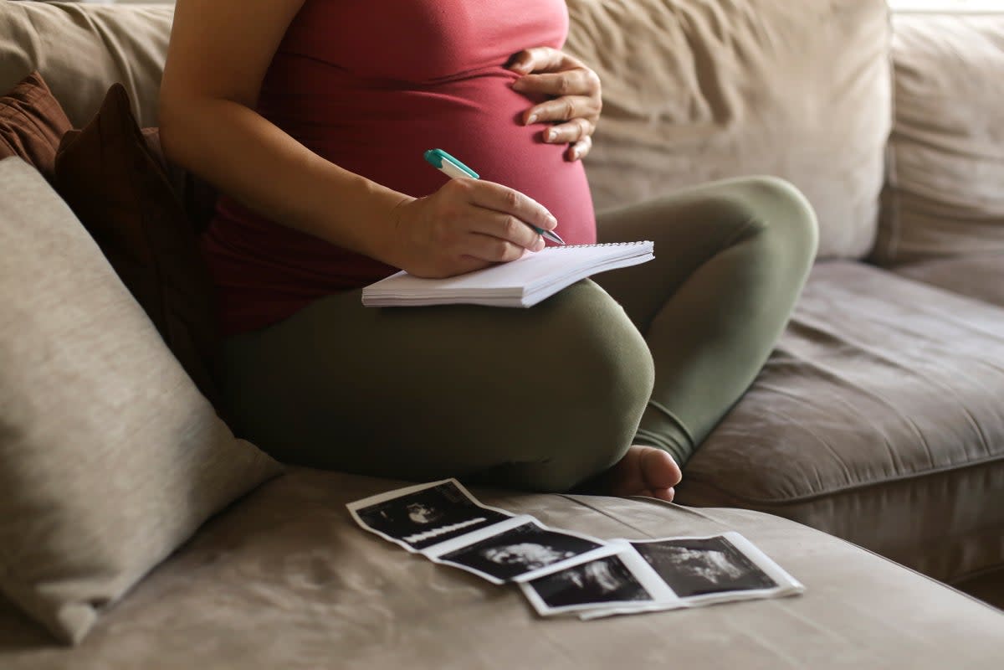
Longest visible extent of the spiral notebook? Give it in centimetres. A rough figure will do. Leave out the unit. 20
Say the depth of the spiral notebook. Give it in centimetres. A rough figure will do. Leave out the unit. 100
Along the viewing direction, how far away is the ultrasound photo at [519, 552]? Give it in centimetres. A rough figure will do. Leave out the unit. 94
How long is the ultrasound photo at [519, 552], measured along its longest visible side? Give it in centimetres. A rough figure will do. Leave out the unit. 10
